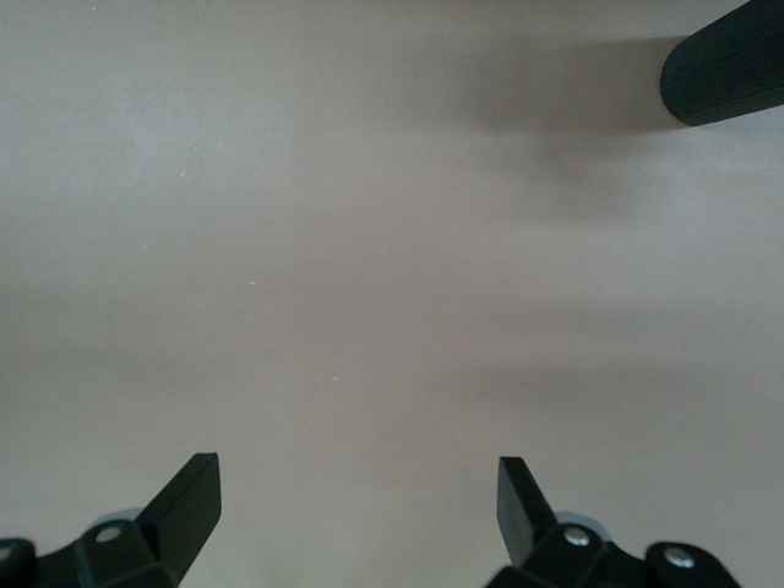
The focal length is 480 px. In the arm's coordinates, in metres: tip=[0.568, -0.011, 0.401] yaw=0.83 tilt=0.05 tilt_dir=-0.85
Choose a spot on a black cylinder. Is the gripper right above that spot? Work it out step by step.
Black cylinder: pixel (723, 74)
Where the gripper would land: (384, 291)
Gap right in the picture ~ 0.295 m
Gap up in the picture ~ 0.202 m
Picture right, in the arm's axes = (cos(yaw), sin(yaw)) = (cos(0.83), sin(0.83)) = (0.675, 0.738)
Picture up, in the arm's axes = (-sin(yaw), cos(yaw)) = (-0.738, 0.675)
Move = gap right * picture right + gap up * picture up = 0.295 * (0.675, 0.738) + 0.202 * (-0.738, 0.675) = (0.050, 0.354) m
Target = tip + move = (0.568, -0.011) + (0.050, 0.354) = (0.618, 0.343) m
Distance to move = sqrt(0.050**2 + 0.354**2) = 0.358 m
Lined up (within 0.02 m)? 0.358 >= 0.02, so no
